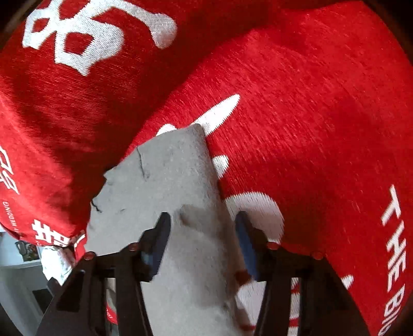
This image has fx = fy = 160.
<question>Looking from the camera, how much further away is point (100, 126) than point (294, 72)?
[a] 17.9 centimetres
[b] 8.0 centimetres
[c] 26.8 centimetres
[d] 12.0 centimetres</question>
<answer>[b]</answer>
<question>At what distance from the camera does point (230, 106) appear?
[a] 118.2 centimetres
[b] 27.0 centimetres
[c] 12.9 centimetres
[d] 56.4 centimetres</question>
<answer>[c]</answer>
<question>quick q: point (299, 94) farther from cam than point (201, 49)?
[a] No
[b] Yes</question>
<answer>[a]</answer>
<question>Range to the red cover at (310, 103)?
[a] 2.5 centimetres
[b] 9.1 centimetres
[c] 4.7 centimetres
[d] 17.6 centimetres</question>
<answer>[b]</answer>
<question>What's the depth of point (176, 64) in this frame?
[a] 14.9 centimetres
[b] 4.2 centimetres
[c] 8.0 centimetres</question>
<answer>[a]</answer>
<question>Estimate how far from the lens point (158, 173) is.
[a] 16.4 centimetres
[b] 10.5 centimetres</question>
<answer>[a]</answer>
